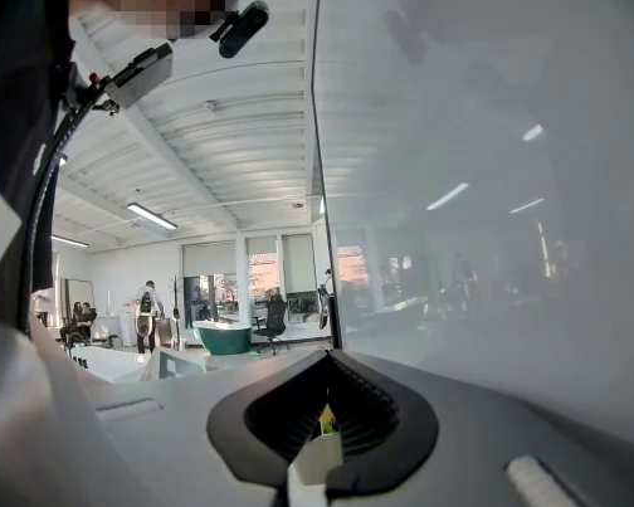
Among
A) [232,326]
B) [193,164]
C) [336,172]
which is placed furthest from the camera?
[232,326]

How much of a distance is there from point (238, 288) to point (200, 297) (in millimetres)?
878

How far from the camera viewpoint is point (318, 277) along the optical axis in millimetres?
3618

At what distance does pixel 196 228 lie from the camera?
357.8 cm

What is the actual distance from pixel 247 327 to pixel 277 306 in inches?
27.23

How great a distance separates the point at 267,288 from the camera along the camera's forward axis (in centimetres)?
354.6

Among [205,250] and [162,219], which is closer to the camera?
[162,219]

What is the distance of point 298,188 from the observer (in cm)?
297.1

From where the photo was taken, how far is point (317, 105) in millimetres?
377

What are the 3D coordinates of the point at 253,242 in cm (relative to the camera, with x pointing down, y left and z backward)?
(-22.1, 123.3, -361.1)

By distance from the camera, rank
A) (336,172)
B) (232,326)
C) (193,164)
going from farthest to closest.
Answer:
(232,326) → (193,164) → (336,172)

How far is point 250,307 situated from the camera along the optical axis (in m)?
3.485

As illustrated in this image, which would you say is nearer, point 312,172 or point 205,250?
point 312,172

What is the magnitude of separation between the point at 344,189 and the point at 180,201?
11.633 ft

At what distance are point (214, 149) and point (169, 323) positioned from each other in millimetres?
3644

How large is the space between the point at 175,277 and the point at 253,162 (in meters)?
2.908

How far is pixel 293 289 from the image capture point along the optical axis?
3.580 m

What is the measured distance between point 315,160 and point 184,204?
2.368 m

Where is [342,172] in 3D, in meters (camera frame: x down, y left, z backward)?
(-0.111, -0.035, -0.249)

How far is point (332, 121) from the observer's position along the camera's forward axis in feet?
0.896

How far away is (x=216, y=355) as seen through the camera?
10.035 ft

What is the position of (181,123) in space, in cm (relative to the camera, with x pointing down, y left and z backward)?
(-130.0, 137.5, -149.4)
